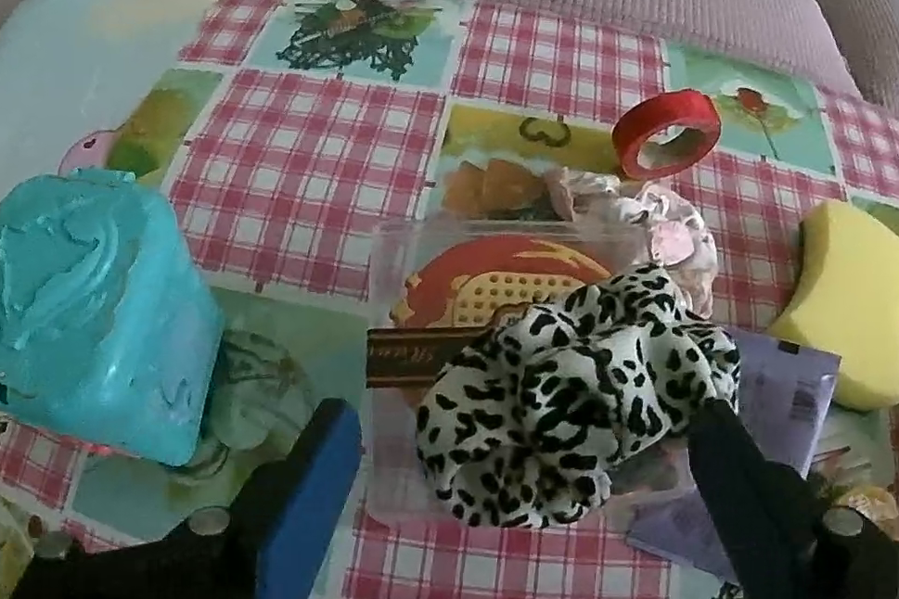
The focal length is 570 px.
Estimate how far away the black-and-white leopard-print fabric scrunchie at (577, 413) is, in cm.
13.2
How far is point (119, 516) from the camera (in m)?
0.17
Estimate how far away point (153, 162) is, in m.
0.24
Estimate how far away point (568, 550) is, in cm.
19.4
